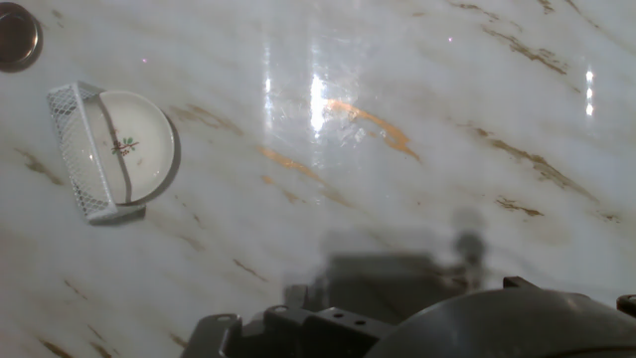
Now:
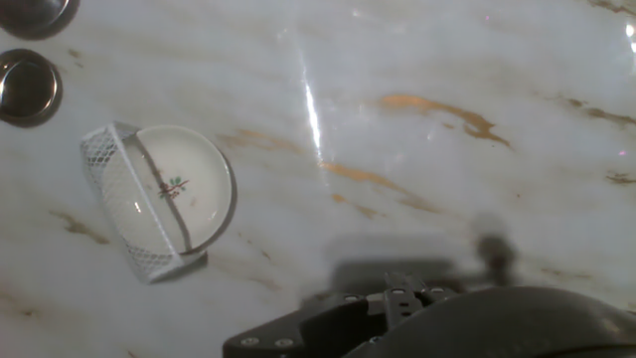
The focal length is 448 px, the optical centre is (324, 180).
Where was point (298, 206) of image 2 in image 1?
[232, 181]
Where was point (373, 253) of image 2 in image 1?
[289, 231]
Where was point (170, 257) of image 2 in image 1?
[106, 203]
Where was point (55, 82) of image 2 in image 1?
[36, 35]
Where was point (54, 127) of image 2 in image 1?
[29, 76]
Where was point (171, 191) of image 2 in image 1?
[122, 149]
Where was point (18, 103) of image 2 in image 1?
[2, 50]
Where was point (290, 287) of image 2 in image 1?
[213, 249]
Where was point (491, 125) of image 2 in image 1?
[407, 140]
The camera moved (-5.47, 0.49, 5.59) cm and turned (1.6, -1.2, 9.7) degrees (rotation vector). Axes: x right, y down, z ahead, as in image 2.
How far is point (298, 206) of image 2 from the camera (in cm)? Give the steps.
Match in image 1: (232, 181)
Lens distortion: small
With the camera's turn undone = (232, 181) rotated by (-1.6, 1.2, -9.7) degrees = (244, 208)
Disparity in x = 244 − 298 = -54 px
Pixels from centre = 244 − 324 = -80 px
Depth = (focal length × move right − pixels from centre × move ahead) ÷ disparity = (448 × (-5.47) − (-80) × 5.59) ÷ (-54) = (-2450.56 − (-447.2)) ÷ (-54) = -2003.36 ÷ (-54) = 37.1 cm
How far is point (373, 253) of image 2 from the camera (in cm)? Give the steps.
Match in image 1: (289, 231)
Lens distortion: small
With the camera's turn undone = (289, 231) rotated by (-1.6, 1.2, -9.7) degrees = (308, 248)
Disparity in x = 308 − 373 = -65 px
Pixels from centre = 308 − 324 = -16 px
Depth = (focal length × move right − pixels from centre × move ahead) ÷ disparity = (448 × (-5.47) − (-16) × 5.59) ÷ (-65) = (-2450.56 − (-89.44)) ÷ (-65) = -2361.12 ÷ (-65) = 36.3 cm
